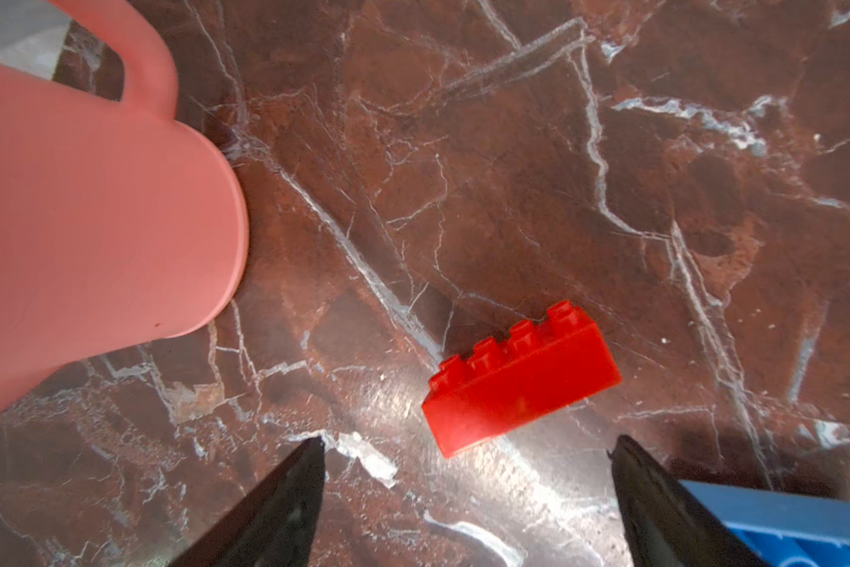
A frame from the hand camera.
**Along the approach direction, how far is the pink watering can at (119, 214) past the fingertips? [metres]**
Still 0.042 metres.

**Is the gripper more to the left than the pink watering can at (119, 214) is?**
No.

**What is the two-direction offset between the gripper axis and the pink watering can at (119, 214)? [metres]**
You'd move 0.109 metres left and 0.054 metres up.

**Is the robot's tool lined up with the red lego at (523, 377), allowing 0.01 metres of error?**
No.

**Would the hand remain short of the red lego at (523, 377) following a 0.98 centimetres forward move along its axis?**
Yes.

